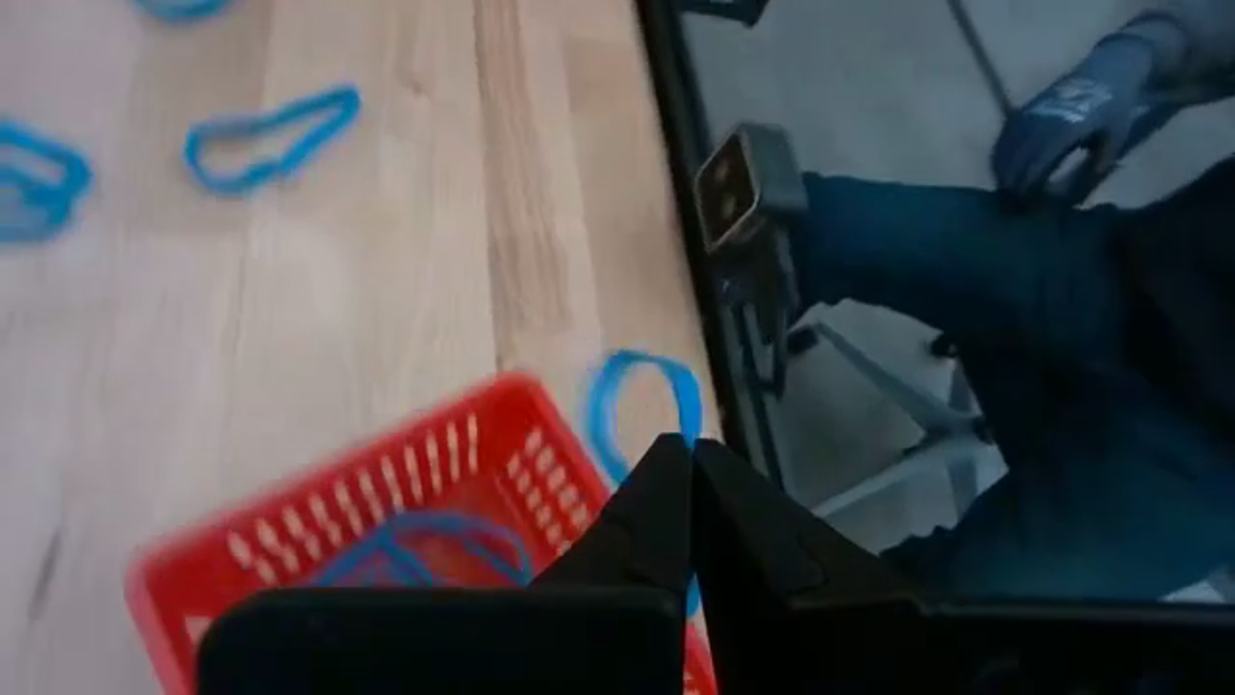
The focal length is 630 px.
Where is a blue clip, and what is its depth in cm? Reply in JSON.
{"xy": [242, 126], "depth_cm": 26.6}
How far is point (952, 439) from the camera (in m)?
1.090
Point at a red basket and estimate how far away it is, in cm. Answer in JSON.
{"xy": [487, 460], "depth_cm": 23.5}
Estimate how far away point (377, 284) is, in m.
0.258
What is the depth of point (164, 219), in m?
0.240
